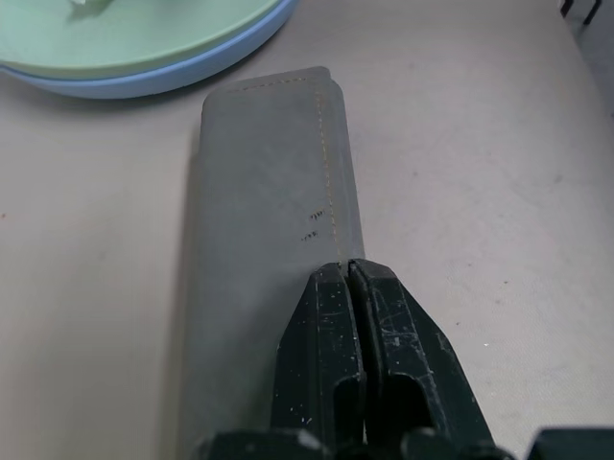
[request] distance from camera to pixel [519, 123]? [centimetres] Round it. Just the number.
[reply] 16
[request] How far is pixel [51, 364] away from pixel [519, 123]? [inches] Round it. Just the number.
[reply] 8
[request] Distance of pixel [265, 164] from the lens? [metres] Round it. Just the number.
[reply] 0.12
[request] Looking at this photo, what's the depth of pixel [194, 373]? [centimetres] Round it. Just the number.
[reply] 10
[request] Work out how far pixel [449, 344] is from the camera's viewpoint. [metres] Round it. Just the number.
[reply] 0.06
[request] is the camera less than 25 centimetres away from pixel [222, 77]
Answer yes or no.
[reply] Yes.
